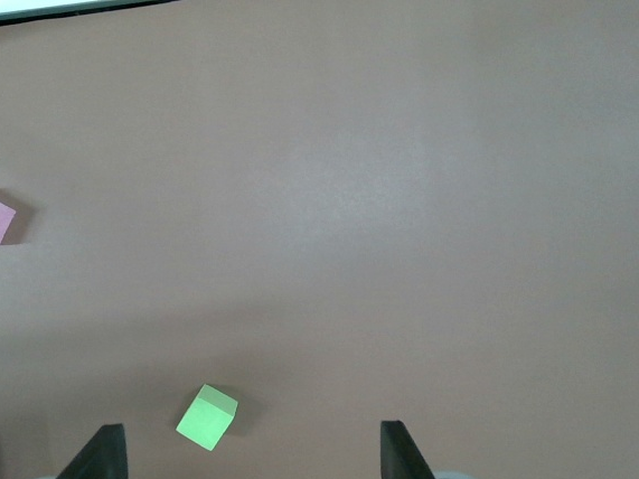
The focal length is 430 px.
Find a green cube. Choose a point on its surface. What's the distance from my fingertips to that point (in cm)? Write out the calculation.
Where the fingertips would meet: at (255, 428), depth: about 16.4 cm
Green cube: at (209, 414), depth: about 61.1 cm
Ahead = object depth - fingertip depth = 61.1 - 16.4 = 44.7 cm
Right of the fingertips: about -9.3 cm
Down from the fingertips: about 14.4 cm
Distance = sqrt(ahead^2 + right^2 + down^2) = sqrt(44.7^2 + (-9.3)^2 + 14.4^2) = 47.9 cm
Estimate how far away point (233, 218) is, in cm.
64.6
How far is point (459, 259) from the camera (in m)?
0.65
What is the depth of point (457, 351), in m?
0.66
